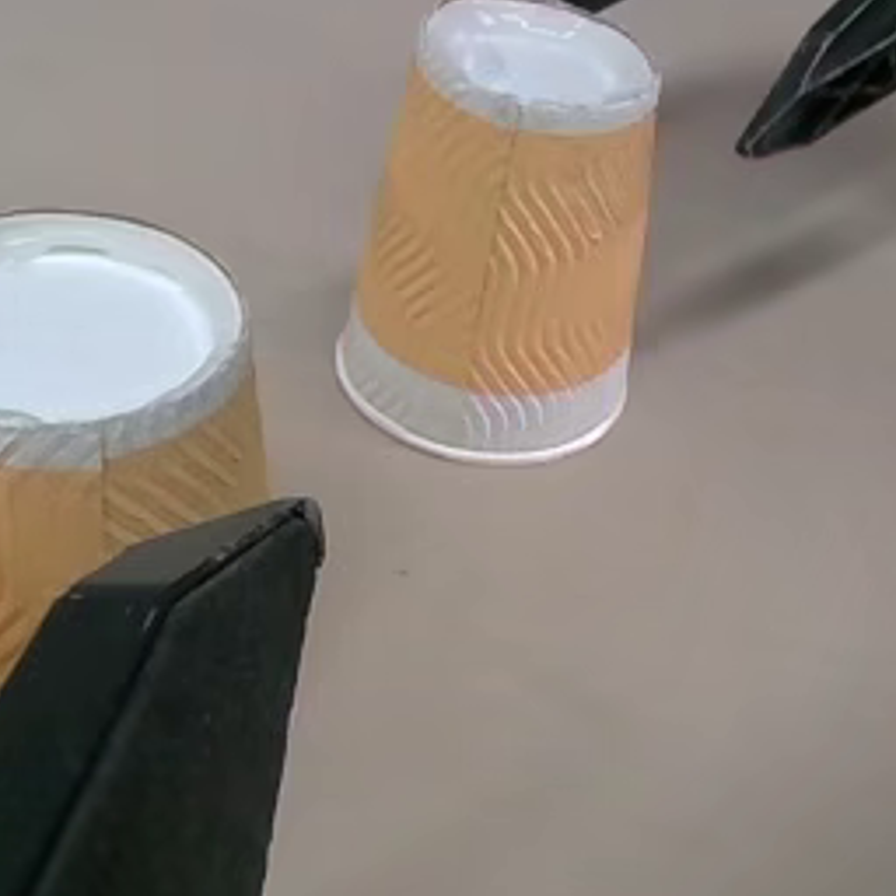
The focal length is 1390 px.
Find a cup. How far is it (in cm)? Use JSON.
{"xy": [491, 334], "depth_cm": 32.7}
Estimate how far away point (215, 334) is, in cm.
22.0
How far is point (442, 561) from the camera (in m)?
0.32
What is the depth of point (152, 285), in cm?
22.6
